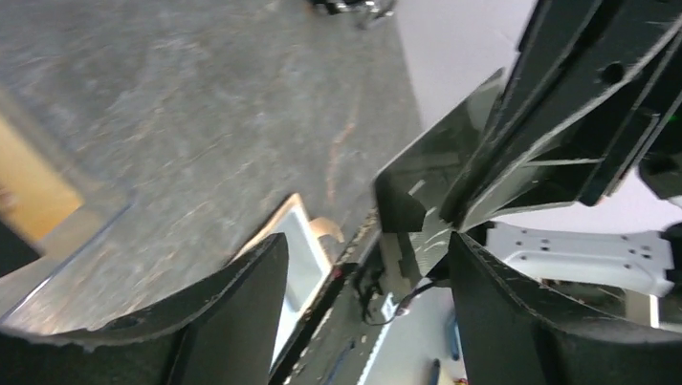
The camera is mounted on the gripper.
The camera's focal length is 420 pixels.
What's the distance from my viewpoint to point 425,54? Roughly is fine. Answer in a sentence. I'd estimate 0.72 m.
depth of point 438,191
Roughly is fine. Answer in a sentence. That's 0.16 m.
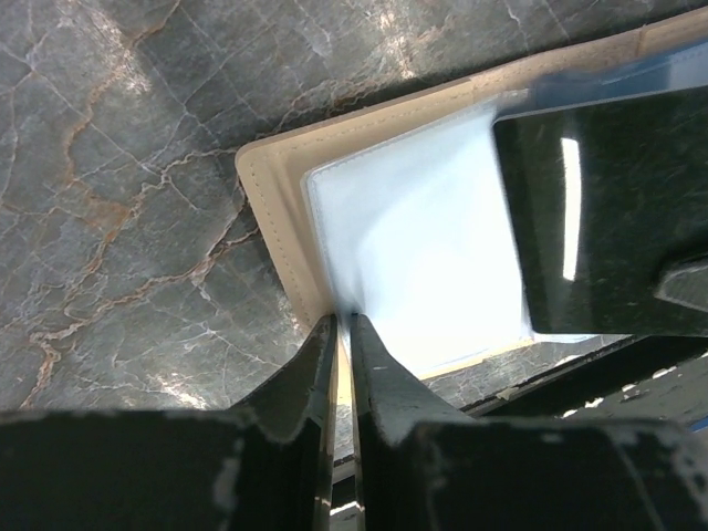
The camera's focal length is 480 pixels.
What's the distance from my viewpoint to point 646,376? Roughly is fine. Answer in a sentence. I'd estimate 0.21 m.
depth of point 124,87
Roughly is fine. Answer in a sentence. That's 0.10 m.
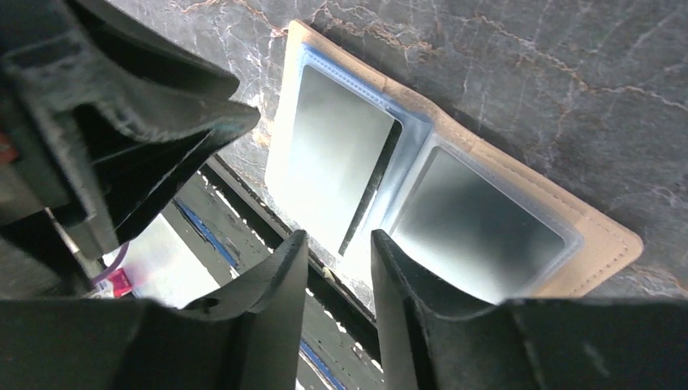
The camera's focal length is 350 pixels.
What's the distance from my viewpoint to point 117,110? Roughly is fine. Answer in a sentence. I'd estimate 0.08 m.
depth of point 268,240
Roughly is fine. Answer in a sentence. That's 0.26 m.
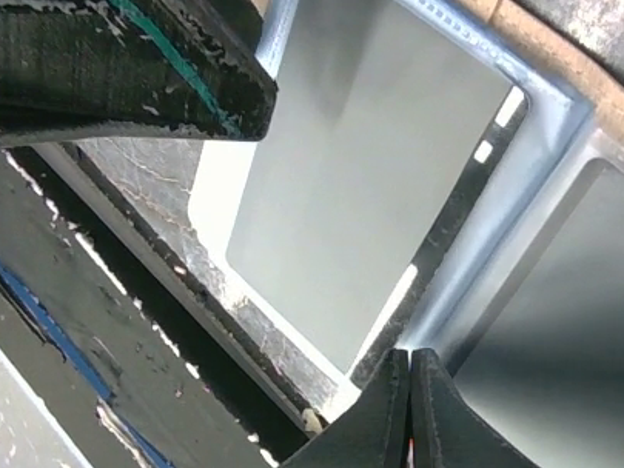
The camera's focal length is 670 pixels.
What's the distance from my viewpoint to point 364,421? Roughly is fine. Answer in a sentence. I'd estimate 0.10 m.
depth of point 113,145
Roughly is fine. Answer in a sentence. That's 0.23 m.
